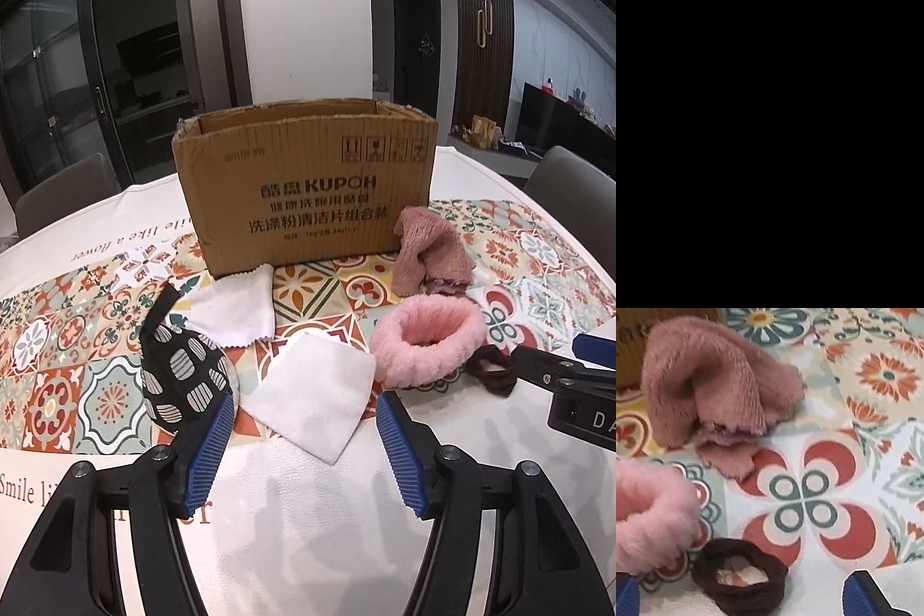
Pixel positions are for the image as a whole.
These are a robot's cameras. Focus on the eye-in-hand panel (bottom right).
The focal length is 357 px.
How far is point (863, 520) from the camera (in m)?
0.198
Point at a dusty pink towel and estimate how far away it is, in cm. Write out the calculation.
Pixel: (718, 385)
Endpoints: (643, 356), (769, 431)
Size in pixels = √((769 − 643)² + (431 − 356)²) = 147 px
True size ≈ 8.9 cm
Distance from the camera = focal length × true size ÷ size in pixels = 357 × 8.9 ÷ 147 = 21.6 cm
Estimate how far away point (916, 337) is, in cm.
28.6
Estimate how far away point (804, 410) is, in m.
0.247
